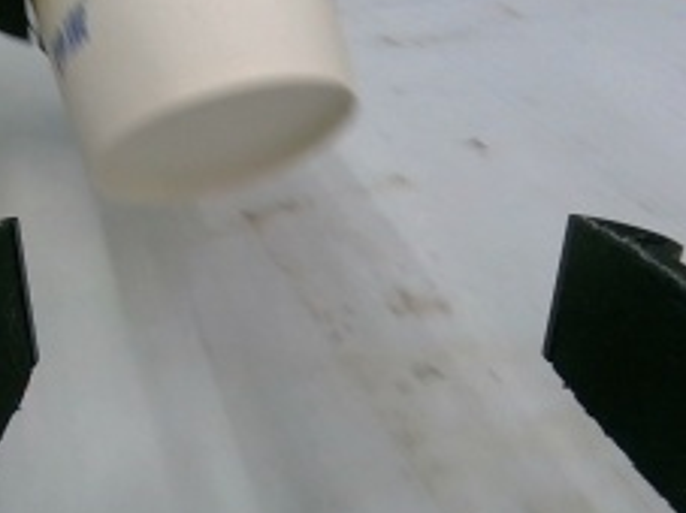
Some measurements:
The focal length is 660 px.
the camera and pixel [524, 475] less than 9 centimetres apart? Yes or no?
No.
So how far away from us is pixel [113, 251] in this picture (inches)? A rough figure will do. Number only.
10
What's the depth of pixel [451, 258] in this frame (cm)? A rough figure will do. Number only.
25
